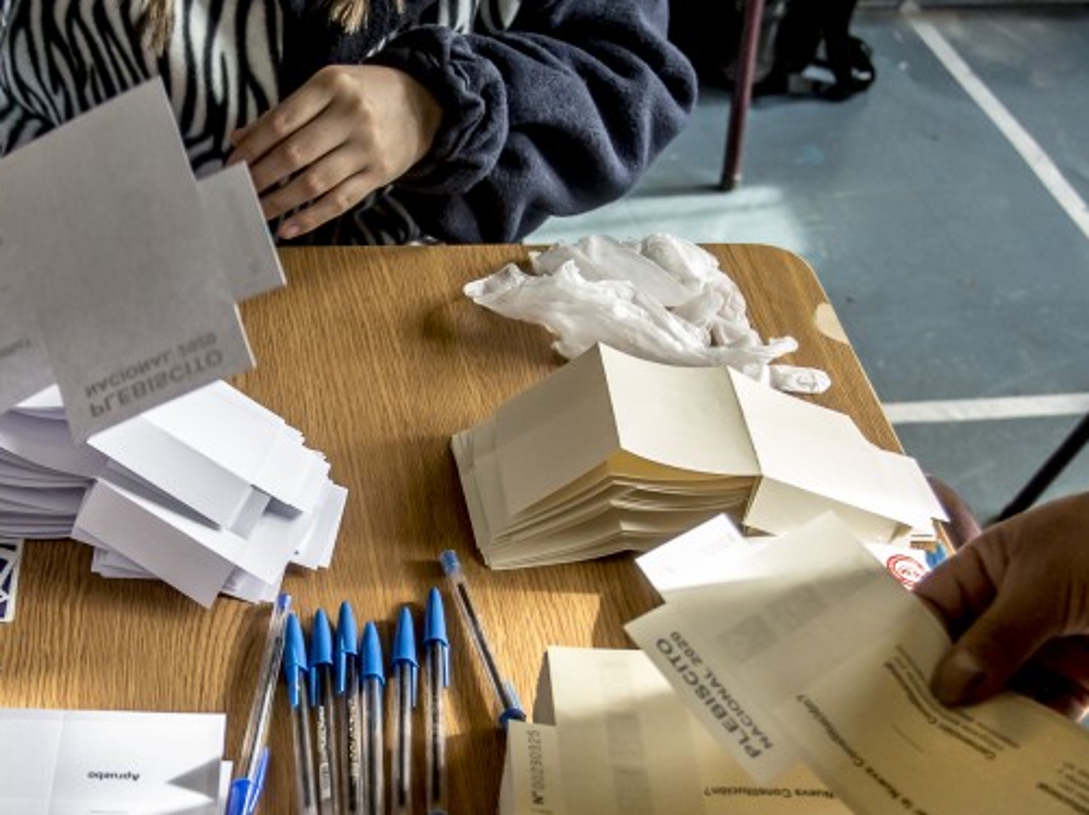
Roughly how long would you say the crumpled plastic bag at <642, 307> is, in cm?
20.8 cm
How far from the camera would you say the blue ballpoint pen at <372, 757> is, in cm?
82.3 cm
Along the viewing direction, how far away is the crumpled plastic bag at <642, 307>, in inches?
41.6 in
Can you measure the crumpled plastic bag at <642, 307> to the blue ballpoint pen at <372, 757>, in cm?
35.8 cm
